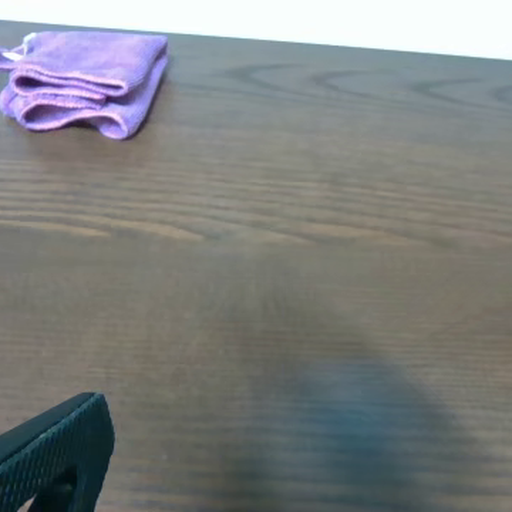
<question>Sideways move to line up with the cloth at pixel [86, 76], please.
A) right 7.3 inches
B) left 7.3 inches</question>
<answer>B</answer>
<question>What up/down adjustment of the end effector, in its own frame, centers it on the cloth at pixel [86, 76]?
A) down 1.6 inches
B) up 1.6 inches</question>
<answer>B</answer>
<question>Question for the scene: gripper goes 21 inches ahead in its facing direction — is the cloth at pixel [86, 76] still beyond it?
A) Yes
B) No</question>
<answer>B</answer>
